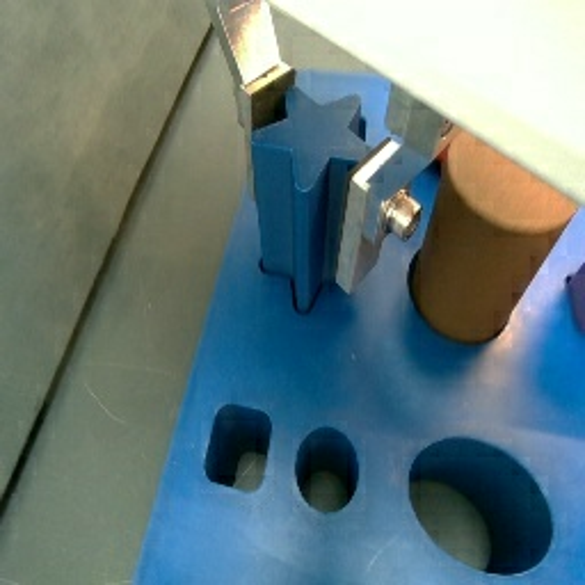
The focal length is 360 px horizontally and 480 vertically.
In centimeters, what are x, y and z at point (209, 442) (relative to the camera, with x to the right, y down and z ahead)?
(-3.0, 4.3, 13.9)

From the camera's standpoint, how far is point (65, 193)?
0.232m

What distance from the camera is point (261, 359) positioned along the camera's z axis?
151 mm

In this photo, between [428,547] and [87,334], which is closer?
[428,547]

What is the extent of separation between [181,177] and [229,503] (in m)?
0.204

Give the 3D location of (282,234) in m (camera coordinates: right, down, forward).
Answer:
(-0.001, -0.019, 0.153)

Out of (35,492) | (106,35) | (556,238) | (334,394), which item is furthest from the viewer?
(106,35)

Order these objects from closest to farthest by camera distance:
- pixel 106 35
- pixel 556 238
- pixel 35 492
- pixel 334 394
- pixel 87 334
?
1. pixel 556 238
2. pixel 334 394
3. pixel 35 492
4. pixel 87 334
5. pixel 106 35

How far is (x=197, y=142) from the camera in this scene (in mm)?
294

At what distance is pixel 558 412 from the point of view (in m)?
0.131

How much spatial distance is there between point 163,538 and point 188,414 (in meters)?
0.034

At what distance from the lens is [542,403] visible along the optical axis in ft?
0.435

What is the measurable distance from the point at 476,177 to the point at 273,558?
0.380ft

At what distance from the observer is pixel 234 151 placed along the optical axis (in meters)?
0.284

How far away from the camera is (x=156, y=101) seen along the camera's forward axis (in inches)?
11.65

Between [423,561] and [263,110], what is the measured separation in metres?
0.133

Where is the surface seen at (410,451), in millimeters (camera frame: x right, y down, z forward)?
(45, 43, 130)

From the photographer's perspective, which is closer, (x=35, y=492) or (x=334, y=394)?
(x=334, y=394)

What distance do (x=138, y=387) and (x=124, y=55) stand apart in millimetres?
202

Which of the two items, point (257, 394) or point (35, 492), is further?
point (35, 492)

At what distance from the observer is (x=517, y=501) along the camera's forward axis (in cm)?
13.4

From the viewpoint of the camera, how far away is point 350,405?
139 millimetres

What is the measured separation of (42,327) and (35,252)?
0.115 feet
